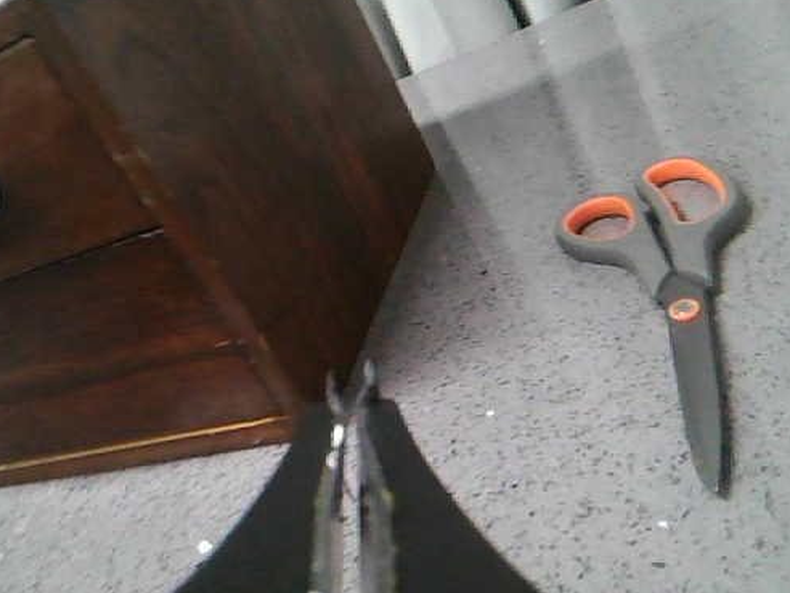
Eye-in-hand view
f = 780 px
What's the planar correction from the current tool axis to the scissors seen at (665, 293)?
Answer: Go 12.5 cm to the right and 5.5 cm down.
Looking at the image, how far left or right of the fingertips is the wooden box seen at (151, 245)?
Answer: Estimate: 7.5 cm to the left.
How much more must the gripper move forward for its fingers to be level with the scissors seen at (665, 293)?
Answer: 18.0 cm from the fingertips.
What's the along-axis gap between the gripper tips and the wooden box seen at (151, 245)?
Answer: The wooden box seen at (151, 245): 19.0 cm.
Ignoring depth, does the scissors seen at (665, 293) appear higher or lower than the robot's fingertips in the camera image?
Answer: The scissors seen at (665, 293) is higher in the camera image.
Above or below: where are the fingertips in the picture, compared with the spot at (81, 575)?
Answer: In the picture, the fingertips are above the spot at (81, 575).
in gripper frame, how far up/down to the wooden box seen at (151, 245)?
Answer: Go 3.8 cm down.
